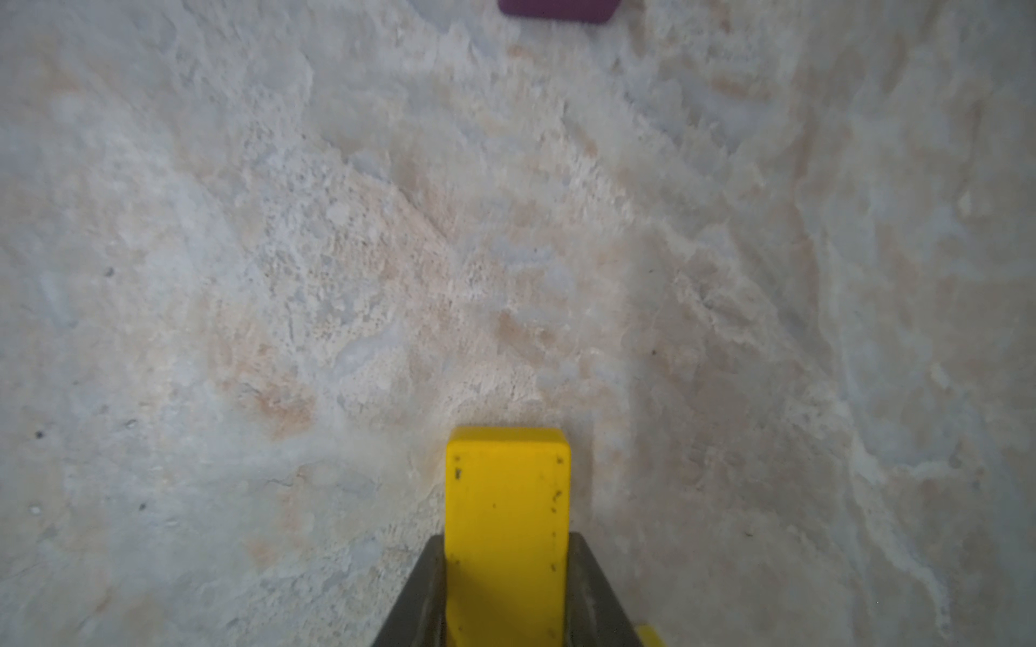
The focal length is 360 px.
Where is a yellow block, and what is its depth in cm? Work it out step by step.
Location: (509, 468)
Endpoints: (444, 536), (567, 538)
Apparent span = √((567 − 444)² + (538 − 536)²) = 123 px
Real span ≈ 2.7 cm
Depth = focal length × real span / apparent span = 360 × 2.7 / 123 = 7.9 cm
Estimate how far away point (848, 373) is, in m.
0.12
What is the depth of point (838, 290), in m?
0.12
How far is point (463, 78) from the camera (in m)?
0.10
